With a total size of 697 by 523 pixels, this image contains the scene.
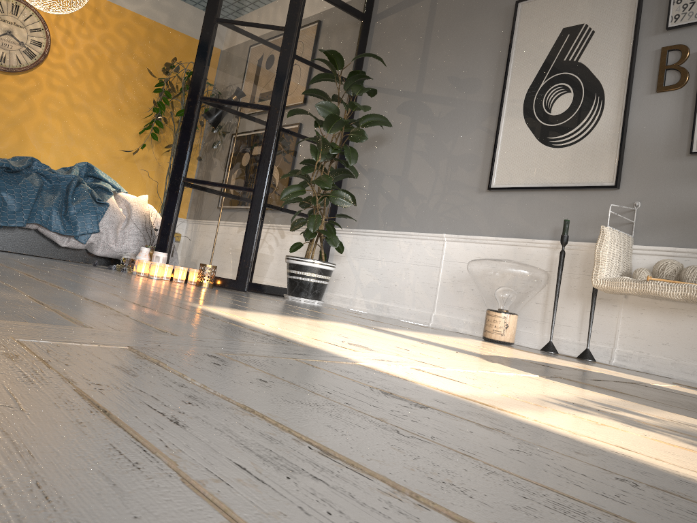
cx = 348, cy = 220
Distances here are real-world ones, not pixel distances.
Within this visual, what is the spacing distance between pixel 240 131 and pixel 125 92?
3.02m

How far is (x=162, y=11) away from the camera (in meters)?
6.60

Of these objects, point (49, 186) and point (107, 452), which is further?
point (49, 186)

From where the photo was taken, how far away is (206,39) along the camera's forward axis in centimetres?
404

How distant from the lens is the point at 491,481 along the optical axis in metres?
0.54

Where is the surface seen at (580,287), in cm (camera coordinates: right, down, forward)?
(121, 35, 315)

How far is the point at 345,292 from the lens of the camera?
4545 mm

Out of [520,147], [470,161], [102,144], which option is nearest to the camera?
[520,147]

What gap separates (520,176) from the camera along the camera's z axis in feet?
11.6

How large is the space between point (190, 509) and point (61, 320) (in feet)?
2.88

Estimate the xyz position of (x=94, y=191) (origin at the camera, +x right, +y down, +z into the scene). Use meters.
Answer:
(-1.76, -0.20, 4.17)

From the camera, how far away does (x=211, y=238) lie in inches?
153

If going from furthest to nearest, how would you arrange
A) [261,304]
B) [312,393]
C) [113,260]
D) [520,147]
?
1. [113,260]
2. [520,147]
3. [261,304]
4. [312,393]

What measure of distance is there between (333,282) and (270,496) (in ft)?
14.0

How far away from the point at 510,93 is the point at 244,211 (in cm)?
183

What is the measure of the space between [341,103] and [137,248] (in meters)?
1.78

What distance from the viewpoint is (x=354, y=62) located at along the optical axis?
4917mm

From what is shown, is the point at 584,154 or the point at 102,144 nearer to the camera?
the point at 584,154

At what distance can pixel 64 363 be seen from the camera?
73cm

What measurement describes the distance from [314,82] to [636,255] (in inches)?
97.1

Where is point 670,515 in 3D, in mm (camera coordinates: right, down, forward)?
(282, 259, 528)

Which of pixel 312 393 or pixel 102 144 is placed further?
pixel 102 144

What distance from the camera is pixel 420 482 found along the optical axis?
496 mm
